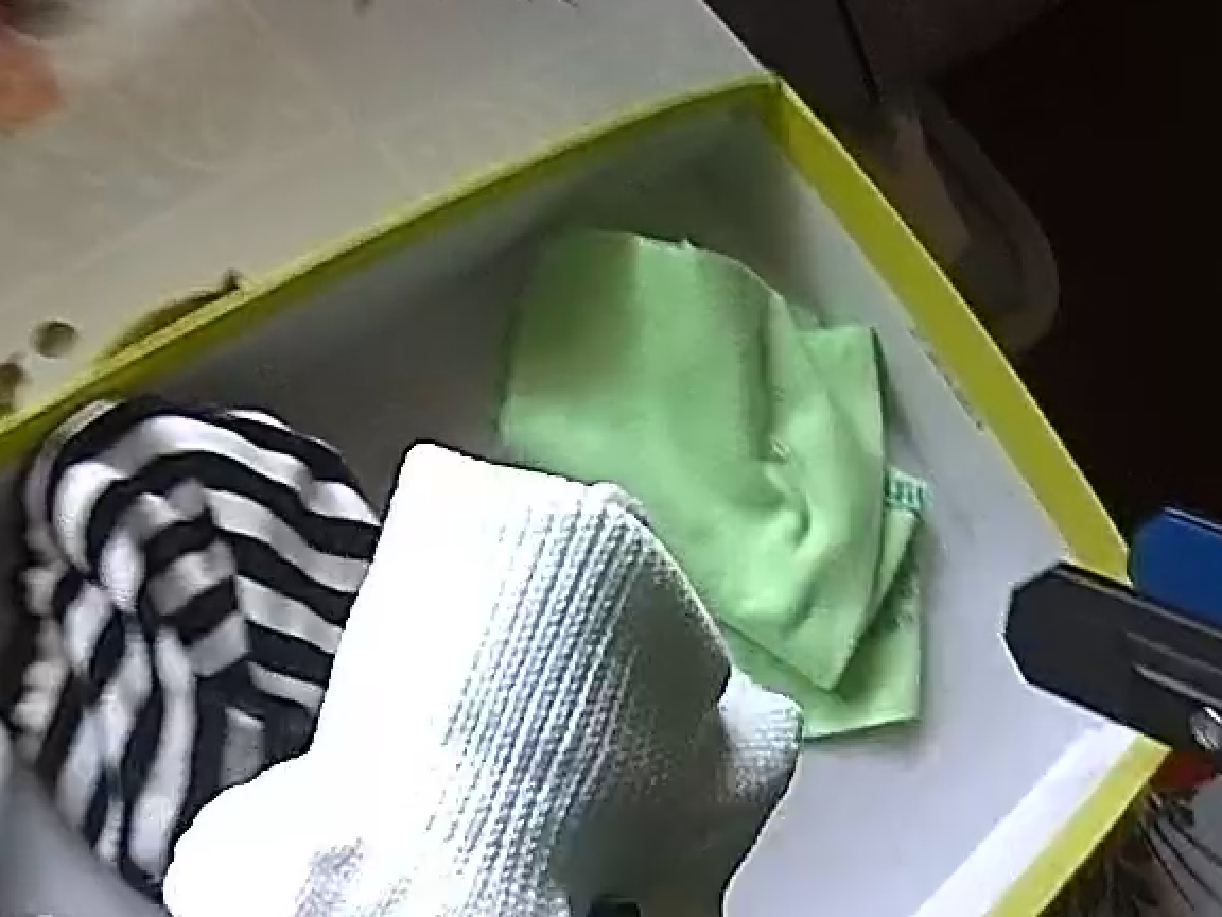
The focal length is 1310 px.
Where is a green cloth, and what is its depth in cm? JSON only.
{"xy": [677, 381], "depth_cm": 23.0}
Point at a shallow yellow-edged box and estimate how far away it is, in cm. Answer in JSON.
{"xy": [913, 852], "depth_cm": 23.3}
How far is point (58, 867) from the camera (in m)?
0.19
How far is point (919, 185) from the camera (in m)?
0.61
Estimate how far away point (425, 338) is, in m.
0.23
